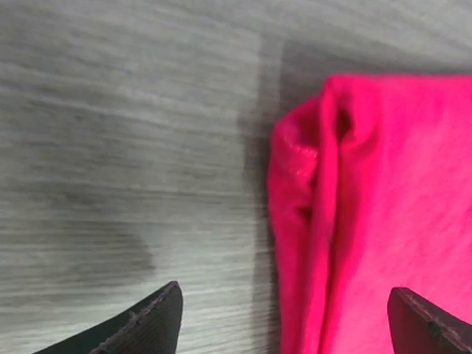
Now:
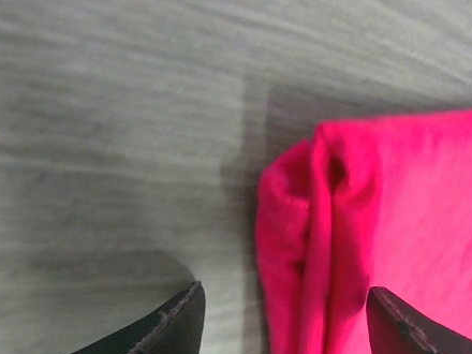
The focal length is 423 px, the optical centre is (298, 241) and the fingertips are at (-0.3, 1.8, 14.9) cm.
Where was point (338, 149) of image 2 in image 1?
[345, 102]
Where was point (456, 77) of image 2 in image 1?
[464, 43]
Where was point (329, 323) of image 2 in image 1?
[333, 267]
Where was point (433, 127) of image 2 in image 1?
[439, 89]
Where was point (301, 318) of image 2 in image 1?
[308, 259]
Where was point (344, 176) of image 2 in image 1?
[350, 128]
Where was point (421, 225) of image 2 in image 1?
[422, 183]
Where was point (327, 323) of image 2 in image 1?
[331, 267]
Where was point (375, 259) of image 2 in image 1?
[377, 210]
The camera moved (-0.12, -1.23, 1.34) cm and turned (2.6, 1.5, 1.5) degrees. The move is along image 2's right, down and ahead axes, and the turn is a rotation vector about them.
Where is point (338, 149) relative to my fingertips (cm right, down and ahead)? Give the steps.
Same point in image 1: (345, 102)
Lens distortion: small
With the camera's turn undone = (345, 102) rotated by (-2.6, -1.5, -1.5) degrees = (330, 122)
Disparity in y = 122 - 149 = -27 px
Pixels from centre = 122 - 241 = -119 px
Depth = (focal length * move down - pixels from centre * move ahead) / disparity = (423 * (-1.23) - (-119) * 1.34) / (-27) = (-520.29 - (-159.46)) / (-27) = -360.83 / (-27) = 13.4 cm
Right of the camera = (x - centre x) * depth / focal length = (338 - 298) * 13.4 / 423 = 1.3 cm
Down from the camera = (y - centre y) * depth / focal length = (149 - 241) * 13.4 / 423 = -2.9 cm
Offset = (right, down, depth) - fingertips = (1.3, -2.9, 13.4) - (-0.3, 1.8, 14.9) = (1.6, -4.7, -1.5) cm
Between the fingers? no
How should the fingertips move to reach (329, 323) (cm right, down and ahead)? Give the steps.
Same point in image 1: (333, 267)
Lens distortion: small
With the camera's turn undone = (333, 267) rotated by (-2.6, -1.5, -1.5) degrees = (323, 285)
Disparity in y = 285 - 323 = -38 px
Pixels from centre = 285 - 241 = 44 px
Depth = (focal length * move down - pixels from centre * move ahead) / disparity = (423 * (-1.23) - 44 * 1.34) / (-38) = (-520.29 - 58.96) / (-38) = -579.25 / (-38) = 15.2 cm
Right of the camera = (x - centre x) * depth / focal length = (329 - 298) * 15.2 / 423 = 1.1 cm
Down from the camera = (y - centre y) * depth / focal length = (323 - 241) * 15.2 / 423 = 2.9 cm
Offset = (right, down, depth) - fingertips = (1.1, 2.9, 15.2) - (-0.3, 1.8, 14.9) = (1.4, 1.1, 0.3) cm
Between the fingers? yes
